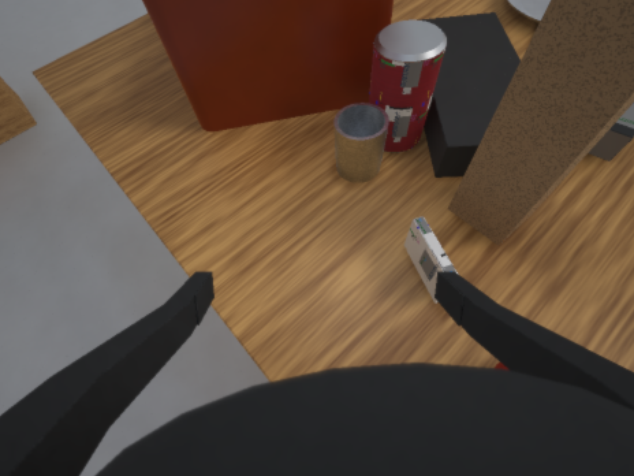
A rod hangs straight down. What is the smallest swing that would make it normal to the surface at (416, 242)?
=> 90 degrees
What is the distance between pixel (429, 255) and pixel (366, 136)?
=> 167 millimetres
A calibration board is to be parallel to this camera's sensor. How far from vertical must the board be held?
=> 60 degrees
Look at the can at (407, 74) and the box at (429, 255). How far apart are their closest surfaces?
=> 120 millimetres
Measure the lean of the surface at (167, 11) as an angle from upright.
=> 0 degrees
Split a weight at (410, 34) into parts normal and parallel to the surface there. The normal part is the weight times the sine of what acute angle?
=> 90 degrees
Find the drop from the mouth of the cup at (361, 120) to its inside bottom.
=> 61 millimetres
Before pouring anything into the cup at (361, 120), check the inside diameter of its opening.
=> 48 millimetres
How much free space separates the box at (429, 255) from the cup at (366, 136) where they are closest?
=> 88 millimetres
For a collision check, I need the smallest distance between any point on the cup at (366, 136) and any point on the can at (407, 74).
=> 5 millimetres
